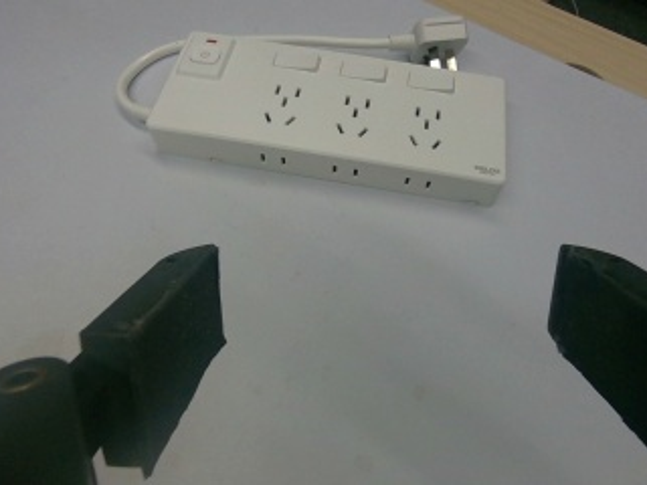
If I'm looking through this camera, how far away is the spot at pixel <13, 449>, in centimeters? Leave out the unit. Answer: 5.2
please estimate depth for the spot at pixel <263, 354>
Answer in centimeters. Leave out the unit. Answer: 22.5
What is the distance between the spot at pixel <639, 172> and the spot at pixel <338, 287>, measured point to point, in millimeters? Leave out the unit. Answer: 214
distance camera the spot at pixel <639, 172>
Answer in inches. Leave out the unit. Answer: 10.9
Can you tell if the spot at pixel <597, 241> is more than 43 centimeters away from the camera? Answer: no
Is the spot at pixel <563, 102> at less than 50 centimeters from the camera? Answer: yes
